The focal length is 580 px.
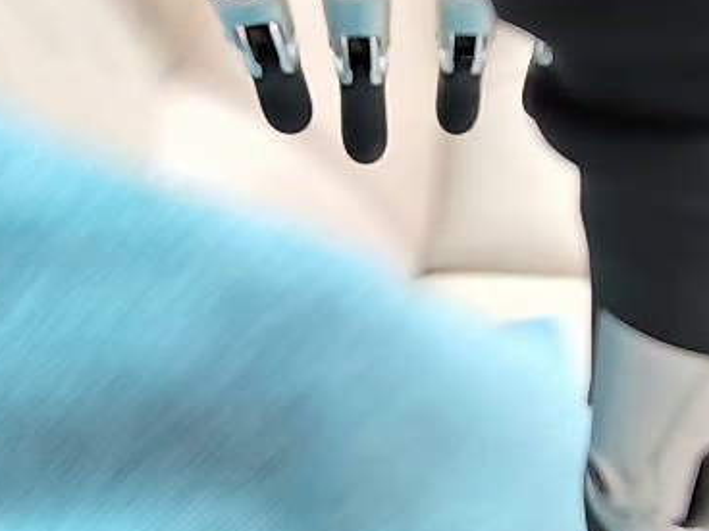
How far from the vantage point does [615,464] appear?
0.062 meters

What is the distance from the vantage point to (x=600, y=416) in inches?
2.49

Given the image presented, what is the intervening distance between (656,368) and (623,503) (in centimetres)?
1.8

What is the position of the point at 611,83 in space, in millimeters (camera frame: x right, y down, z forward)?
(25, -18, 54)

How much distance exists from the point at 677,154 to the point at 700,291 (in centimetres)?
1.3

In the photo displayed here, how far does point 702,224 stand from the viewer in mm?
51

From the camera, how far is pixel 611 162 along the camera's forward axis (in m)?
0.057

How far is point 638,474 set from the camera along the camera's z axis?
0.060m

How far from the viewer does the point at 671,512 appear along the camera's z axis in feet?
0.198

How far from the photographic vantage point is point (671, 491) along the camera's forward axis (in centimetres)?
5.9

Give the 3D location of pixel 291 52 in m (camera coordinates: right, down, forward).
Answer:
(-0.015, -0.052, 0.143)

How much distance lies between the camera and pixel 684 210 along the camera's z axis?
5.3cm

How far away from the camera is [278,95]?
0.479 feet

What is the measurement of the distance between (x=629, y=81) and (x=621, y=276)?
0.019m

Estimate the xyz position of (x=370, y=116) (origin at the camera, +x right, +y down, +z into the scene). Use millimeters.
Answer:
(5, -40, 153)

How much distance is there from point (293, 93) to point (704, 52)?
11.2 centimetres
